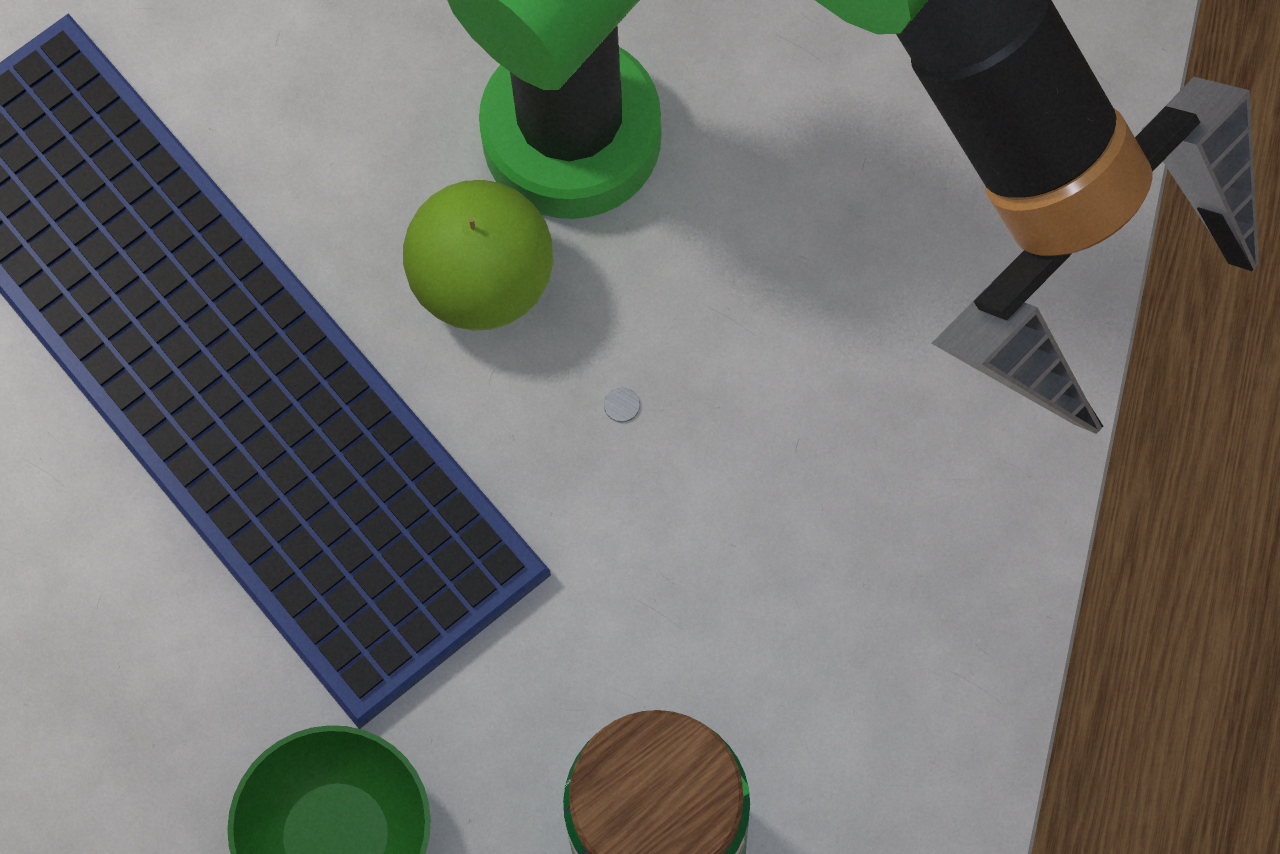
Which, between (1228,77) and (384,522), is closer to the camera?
(384,522)

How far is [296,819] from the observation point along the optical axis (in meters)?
1.448

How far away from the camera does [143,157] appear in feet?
5.130

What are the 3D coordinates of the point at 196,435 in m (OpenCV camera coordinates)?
(-0.239, 0.005, 1.506)

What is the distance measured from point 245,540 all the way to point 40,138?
26.7 cm

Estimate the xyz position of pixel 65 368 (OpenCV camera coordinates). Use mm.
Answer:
(-313, -32, 1524)

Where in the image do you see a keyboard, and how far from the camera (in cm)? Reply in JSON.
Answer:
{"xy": [239, 386], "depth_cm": 151.4}

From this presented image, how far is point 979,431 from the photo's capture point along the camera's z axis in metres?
1.516

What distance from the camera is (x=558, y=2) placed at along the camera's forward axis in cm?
135.9

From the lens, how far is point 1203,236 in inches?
95.53

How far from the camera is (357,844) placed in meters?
1.443

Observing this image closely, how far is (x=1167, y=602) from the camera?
231.9cm

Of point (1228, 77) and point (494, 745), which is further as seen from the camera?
point (1228, 77)

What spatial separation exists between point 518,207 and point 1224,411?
1049mm

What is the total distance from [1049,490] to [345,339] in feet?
1.280

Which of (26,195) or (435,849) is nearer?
(435,849)

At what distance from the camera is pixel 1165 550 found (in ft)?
7.656

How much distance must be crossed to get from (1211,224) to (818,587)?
1.106 ft
